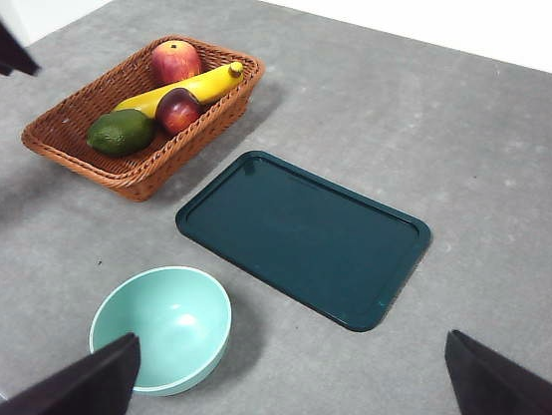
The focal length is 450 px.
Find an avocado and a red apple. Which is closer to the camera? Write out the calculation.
Avocado: at (120, 130), depth: about 57.8 cm
Red apple: at (174, 59), depth: about 65.6 cm
Comparison: 57.8 < 65.6
Closer to the camera: avocado
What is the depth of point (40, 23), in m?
0.870
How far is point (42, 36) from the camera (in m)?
0.874
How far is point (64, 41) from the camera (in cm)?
82.5
